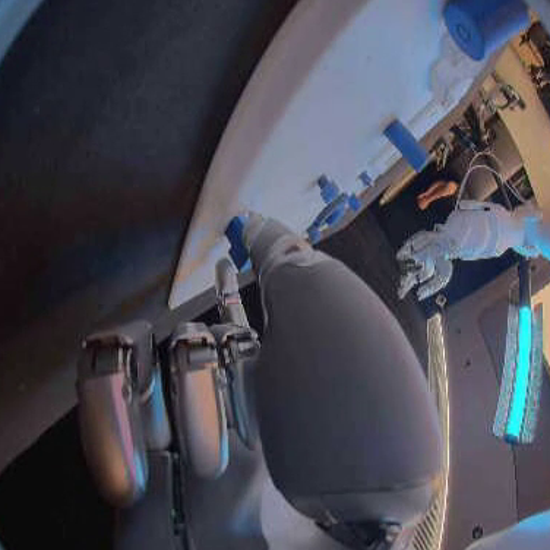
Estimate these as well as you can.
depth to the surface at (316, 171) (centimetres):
12
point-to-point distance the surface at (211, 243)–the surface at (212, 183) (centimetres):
5
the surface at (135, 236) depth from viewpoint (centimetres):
8
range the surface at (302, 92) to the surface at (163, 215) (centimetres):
7
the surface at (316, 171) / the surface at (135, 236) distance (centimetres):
11
